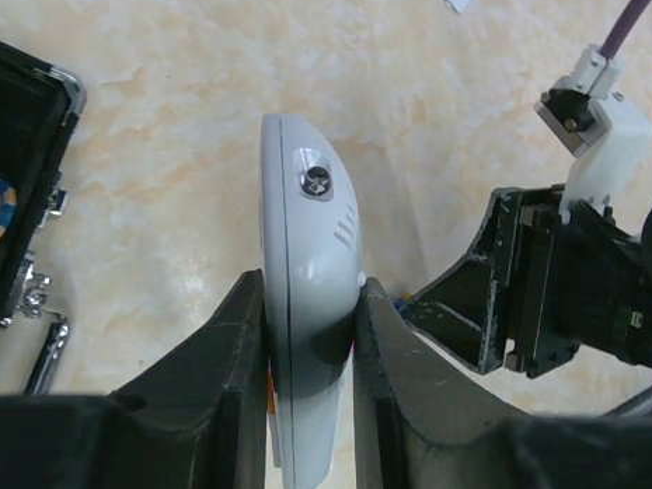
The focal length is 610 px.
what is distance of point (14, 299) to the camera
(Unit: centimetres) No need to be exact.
Roughly 25cm from the viewpoint.
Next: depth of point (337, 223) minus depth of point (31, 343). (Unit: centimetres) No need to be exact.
Depth difference is -18cm.
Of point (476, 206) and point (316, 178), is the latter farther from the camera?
No
